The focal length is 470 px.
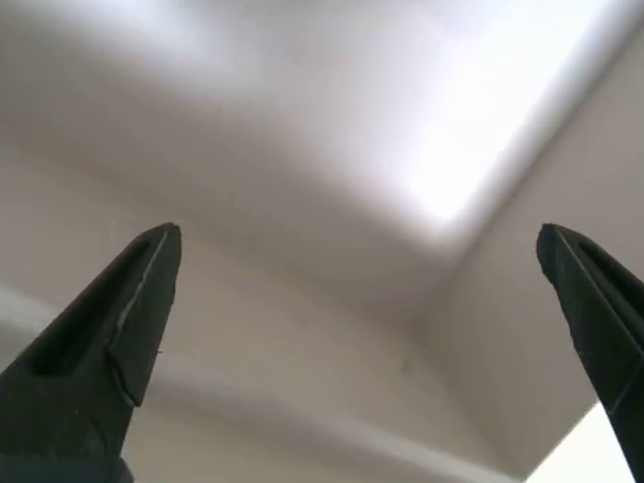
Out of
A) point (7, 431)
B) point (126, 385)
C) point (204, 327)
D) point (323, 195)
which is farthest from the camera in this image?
point (323, 195)

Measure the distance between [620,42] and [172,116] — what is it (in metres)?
0.26

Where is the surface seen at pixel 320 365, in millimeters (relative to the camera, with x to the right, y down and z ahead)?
(-1, 62, 235)

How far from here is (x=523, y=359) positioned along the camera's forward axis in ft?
0.79

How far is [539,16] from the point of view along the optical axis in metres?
0.27

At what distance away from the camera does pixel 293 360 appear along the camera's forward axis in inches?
8.87

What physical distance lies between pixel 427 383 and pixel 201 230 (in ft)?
0.51

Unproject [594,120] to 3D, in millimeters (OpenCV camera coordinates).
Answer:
(157, -70, 270)

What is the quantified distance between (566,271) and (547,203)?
174mm

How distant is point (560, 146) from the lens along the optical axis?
0.28 metres

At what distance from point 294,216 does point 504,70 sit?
0.15 metres

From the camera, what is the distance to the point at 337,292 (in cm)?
30.1

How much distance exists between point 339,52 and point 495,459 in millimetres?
223

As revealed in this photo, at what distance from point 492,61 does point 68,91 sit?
0.753 feet

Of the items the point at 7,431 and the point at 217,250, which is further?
the point at 217,250

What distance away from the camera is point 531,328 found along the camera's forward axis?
24.4cm

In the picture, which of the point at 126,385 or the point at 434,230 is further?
the point at 434,230

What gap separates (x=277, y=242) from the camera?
11.10 inches

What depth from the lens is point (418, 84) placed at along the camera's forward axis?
271mm

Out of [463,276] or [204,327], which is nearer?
[204,327]

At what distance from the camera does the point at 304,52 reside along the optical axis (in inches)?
9.84

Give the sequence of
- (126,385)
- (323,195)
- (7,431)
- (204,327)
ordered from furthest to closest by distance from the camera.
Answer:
(323,195), (204,327), (126,385), (7,431)

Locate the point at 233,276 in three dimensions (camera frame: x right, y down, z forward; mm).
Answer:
(-47, 19, 253)
